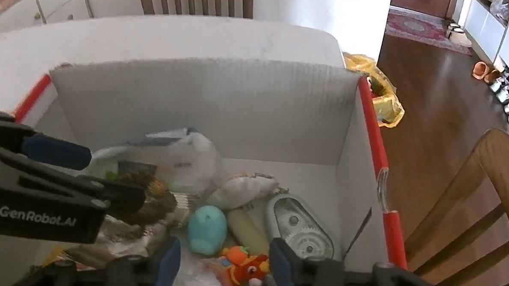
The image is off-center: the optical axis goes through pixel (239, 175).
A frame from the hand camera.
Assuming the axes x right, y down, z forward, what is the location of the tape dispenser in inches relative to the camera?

(2.4, 1.8, 9.5)

